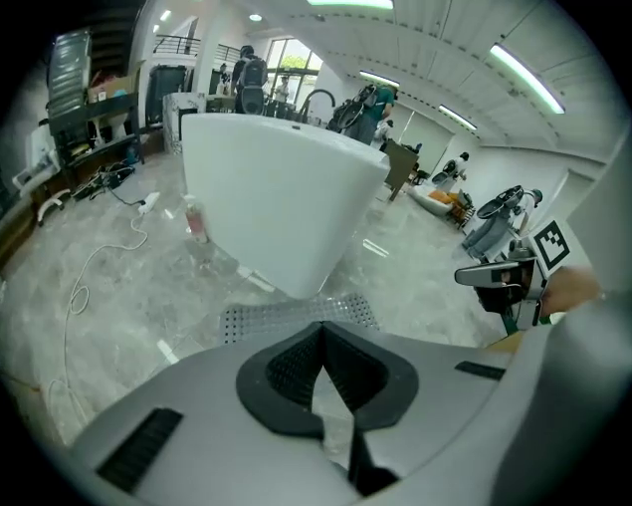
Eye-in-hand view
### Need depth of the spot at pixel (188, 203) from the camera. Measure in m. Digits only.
0.531

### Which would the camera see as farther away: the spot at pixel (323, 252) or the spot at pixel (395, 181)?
spot at pixel (395, 181)

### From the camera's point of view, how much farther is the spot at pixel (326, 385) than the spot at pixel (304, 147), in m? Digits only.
0.166

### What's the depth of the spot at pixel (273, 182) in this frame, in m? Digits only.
0.354

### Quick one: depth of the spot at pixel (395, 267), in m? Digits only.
1.023

